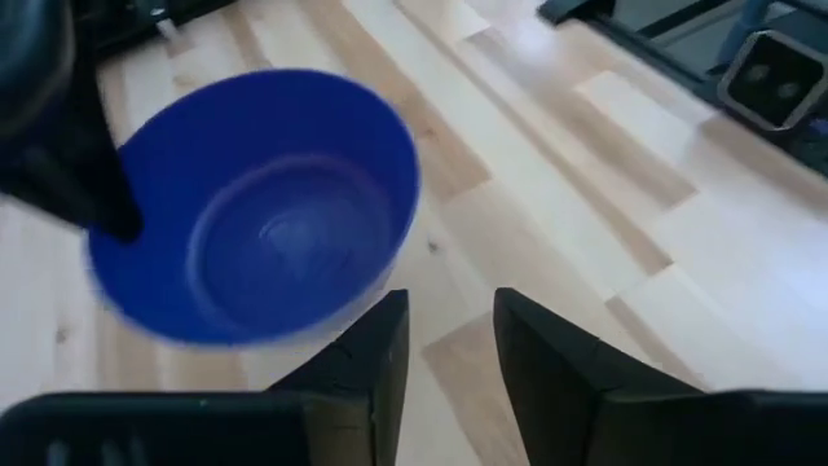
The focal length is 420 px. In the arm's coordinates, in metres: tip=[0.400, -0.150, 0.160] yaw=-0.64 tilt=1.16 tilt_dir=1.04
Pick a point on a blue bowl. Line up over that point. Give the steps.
Blue bowl: pixel (272, 168)
Spot straight below the gripper: (500, 447)
Offset right in the picture ≈ -0.080 m
Offset up in the picture ≈ 0.096 m
Picture right, in the arm's axes = (cos(yaw), sin(yaw)) = (cos(-0.64), sin(-0.64)) = (0.802, -0.597)
Picture up, in the arm's axes = (-sin(yaw), cos(yaw)) = (0.597, 0.802)
Move = offset right × picture right + offset up × picture up = -0.080 × (0.802, -0.597) + 0.096 × (0.597, 0.802) = (-0.007, 0.125) m
Goal = tip + move = (0.400, -0.150) + (-0.007, 0.125) = (0.393, -0.025) m
Length of the move = √((-0.007)² + 0.125²) = 0.125 m
Lined up to begin with (within 0.02 m)? 0.125 ≥ 0.02, so no
